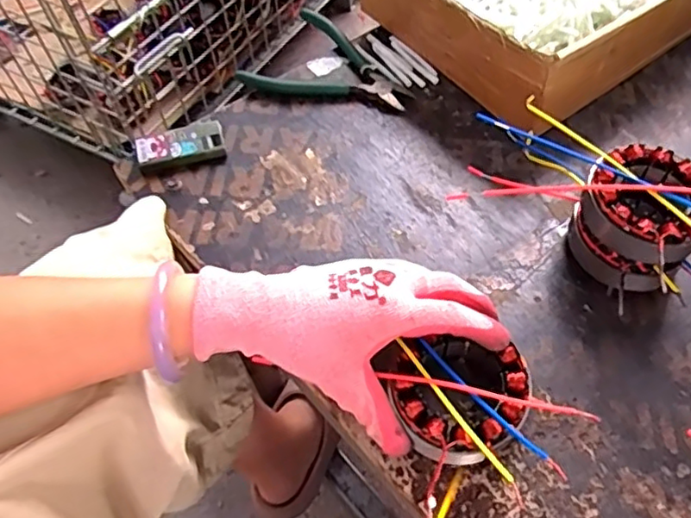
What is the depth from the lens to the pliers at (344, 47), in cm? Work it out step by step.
Edges: (236, 79), (396, 95)
Physical size parallel to the image plane ≈ 14.7 cm
Size in the image = √((396 - 236)² + (95 - 79)²) = 161 px
Focal length ≈ 620 px
Depth = focal length × physical size / size in the image = 620 × 14.7 / 161 = 56.6 cm
